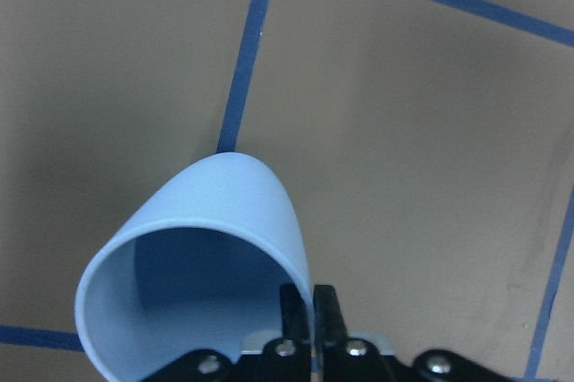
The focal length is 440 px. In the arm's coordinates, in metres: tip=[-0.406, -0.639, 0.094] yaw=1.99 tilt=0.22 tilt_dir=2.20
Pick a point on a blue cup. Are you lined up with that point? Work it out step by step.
Blue cup: at (215, 239)
Spot straight below the gripper: (277, 271)
Offset right in the picture ≈ -0.025 m
Offset up in the picture ≈ 0.007 m
Picture right, in the arm's axes = (cos(yaw), sin(yaw)) = (cos(1.99), sin(1.99)) = (-0.407, 0.913)
Picture up, in the arm's axes = (-sin(yaw), cos(yaw)) = (-0.913, -0.407)
Move = offset right × picture right + offset up × picture up = -0.025 × (-0.407, 0.913) + 0.007 × (-0.913, -0.407) = (0.004, -0.026) m
Target = tip + move = (-0.406, -0.639) + (0.004, -0.026) = (-0.402, -0.665) m
Distance to move = √(0.004² + (-0.026)²) = 0.026 m
Lined up (within 0.02 m)? 0.026 ≥ 0.02, so no
